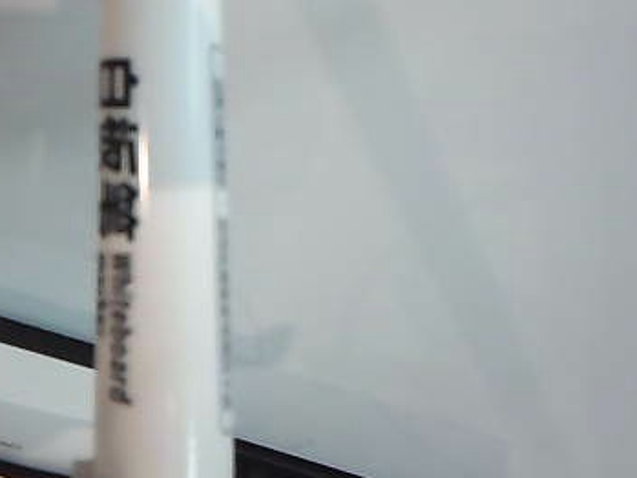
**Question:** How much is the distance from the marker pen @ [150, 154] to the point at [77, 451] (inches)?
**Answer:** 9.2 inches

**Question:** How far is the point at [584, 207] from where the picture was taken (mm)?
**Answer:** 198 millimeters

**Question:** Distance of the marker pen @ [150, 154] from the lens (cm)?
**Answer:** 9.0 centimeters

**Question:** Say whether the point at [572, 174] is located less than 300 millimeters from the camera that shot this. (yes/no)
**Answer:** Yes

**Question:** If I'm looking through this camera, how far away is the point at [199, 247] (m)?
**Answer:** 0.092 meters

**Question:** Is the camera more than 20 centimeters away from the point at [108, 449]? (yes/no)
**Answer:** No

